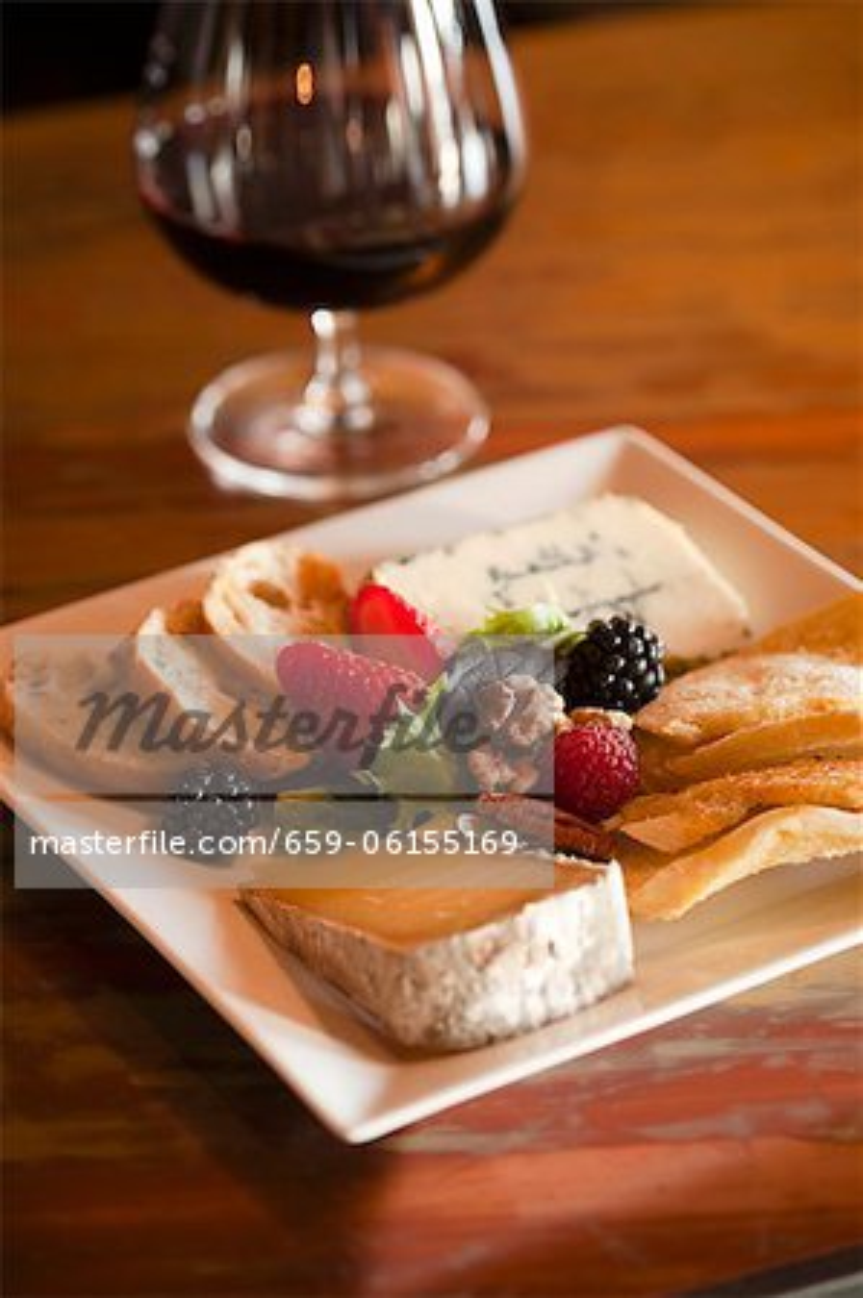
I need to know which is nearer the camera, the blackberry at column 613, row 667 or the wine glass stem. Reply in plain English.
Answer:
The blackberry is nearer the lens.
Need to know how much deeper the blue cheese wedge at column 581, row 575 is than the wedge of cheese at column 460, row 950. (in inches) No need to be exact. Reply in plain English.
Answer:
About 7 in further away.
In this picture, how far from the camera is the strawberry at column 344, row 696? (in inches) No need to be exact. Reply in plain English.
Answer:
Close to 33 in.
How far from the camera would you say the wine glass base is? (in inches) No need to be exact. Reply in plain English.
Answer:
Around 40 in.
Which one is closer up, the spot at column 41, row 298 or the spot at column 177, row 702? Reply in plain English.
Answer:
The spot at column 177, row 702, by the look of it.
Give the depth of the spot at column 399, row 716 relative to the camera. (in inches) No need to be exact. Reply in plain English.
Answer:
That's 33 in.
